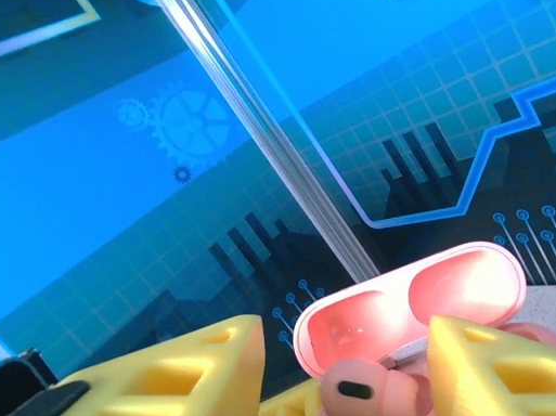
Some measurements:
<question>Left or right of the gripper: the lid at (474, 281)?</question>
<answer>Right</answer>
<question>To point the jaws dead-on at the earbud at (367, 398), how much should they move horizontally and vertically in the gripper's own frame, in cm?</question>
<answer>Right 0.5 cm, down 1.7 cm</answer>
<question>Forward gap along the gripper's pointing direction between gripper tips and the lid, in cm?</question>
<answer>Roughly 1.6 cm</answer>
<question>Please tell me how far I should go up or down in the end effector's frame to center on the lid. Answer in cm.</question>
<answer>Up 0.3 cm</answer>
